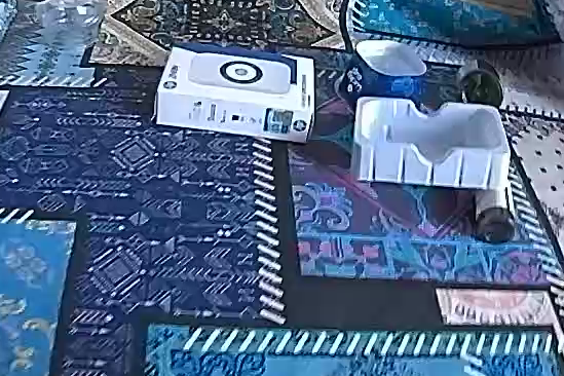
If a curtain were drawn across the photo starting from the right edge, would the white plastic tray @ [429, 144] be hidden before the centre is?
yes

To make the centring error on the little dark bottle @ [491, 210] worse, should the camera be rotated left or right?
left

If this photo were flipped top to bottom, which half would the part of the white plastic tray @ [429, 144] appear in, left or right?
right

